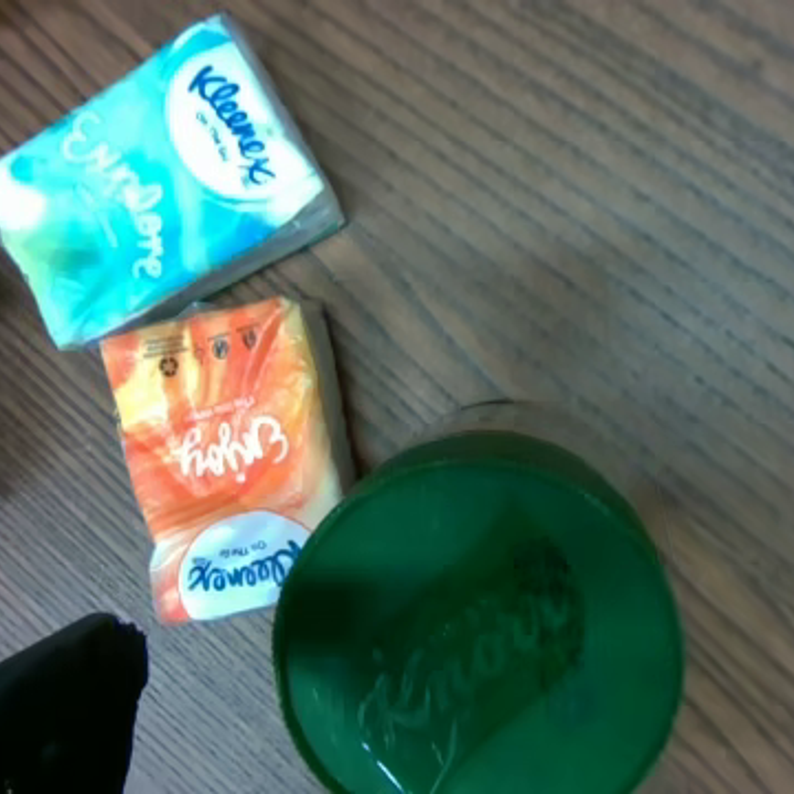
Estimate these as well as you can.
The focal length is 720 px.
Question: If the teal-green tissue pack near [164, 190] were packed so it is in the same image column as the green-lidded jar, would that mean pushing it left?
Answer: no

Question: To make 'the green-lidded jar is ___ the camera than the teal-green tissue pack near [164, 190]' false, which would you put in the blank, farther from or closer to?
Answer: farther from

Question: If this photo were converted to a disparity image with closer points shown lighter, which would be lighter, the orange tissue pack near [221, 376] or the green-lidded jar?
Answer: the green-lidded jar

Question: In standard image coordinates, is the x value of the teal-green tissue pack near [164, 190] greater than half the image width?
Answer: no

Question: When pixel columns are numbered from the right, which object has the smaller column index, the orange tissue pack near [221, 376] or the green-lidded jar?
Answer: the green-lidded jar

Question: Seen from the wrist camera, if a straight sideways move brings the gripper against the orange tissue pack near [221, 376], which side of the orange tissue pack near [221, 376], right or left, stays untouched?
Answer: left

